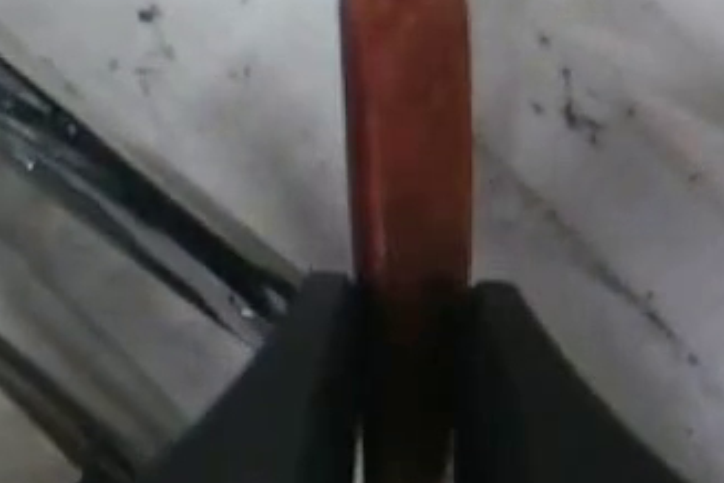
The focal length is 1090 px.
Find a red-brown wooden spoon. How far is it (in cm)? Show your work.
Location: (406, 87)
Endpoints: (356, 282), (469, 279)
Size in pixels = sqrt((469 - 356)^2 + (282 - 279)^2) = 113 px
Physical size ≈ 1.1 cm
Distance from the camera = focal length * physical size / size in pixels = 1090 * 1.1 / 113 = 10.6 cm
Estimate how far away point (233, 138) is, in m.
0.153
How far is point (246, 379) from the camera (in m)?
0.092
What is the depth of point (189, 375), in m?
0.158
